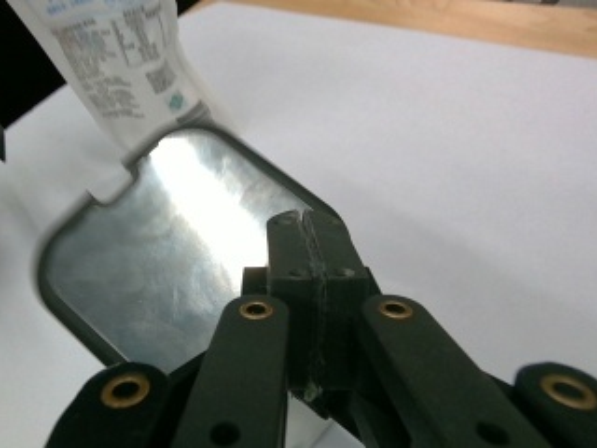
I want to know how far the point at <471, 135> is from the camera. Give it in cm. A rough figure will do.
Answer:
26 cm
Estimate, in the real 3D scene, the distance from the point at <181, 103> to the point at <446, 301>. Give it in cm. A rough figure will do.
Answer:
20 cm
Depth ordering question: the point at <446, 301> in front of the point at <181, 103> relative to the camera? True or false?
Answer:
True
Tell me which of the point at <588, 241> and the point at <564, 159> sits nearer to the lens.
Answer:
The point at <588, 241>
From this vantage point, how far off is the point at <512, 81> (cm)? A rough figure will do.
Answer:
28 cm
The point at <396, 103>: less than 60 cm from camera? True or false?
Answer:
True
